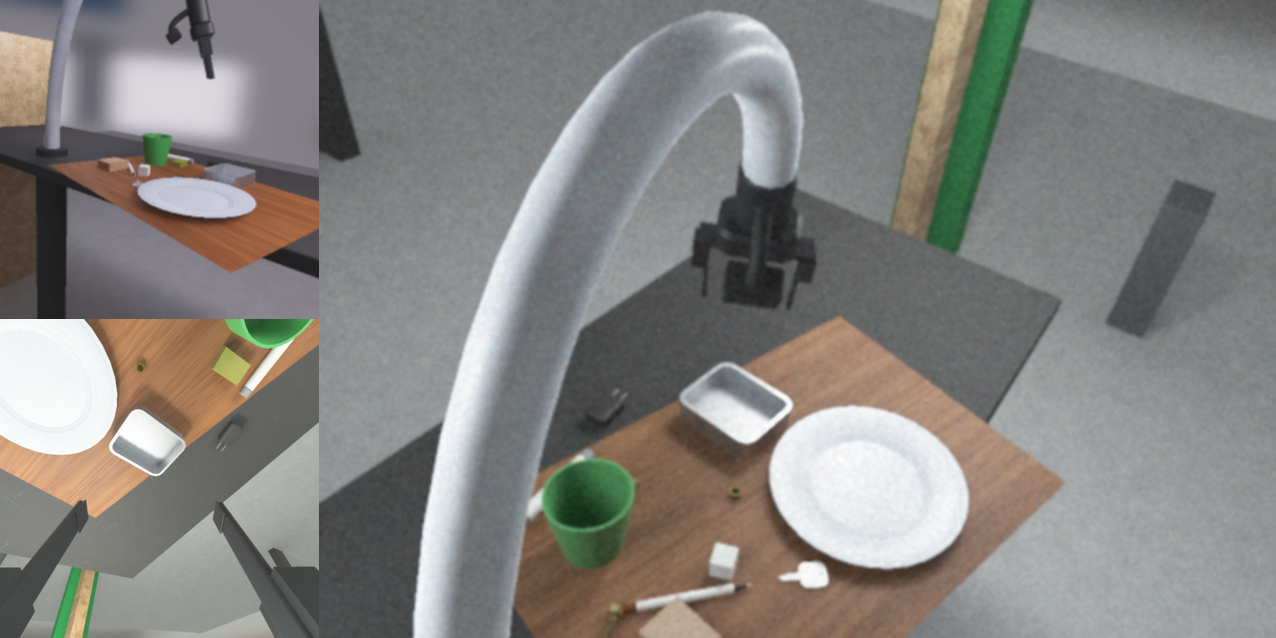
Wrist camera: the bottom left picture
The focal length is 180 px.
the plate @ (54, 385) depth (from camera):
11 inches
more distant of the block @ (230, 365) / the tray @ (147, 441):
The tray
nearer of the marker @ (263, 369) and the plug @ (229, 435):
The marker
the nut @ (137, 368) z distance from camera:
10 inches
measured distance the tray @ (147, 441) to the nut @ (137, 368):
5 inches
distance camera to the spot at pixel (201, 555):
87 inches
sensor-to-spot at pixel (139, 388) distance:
11 inches
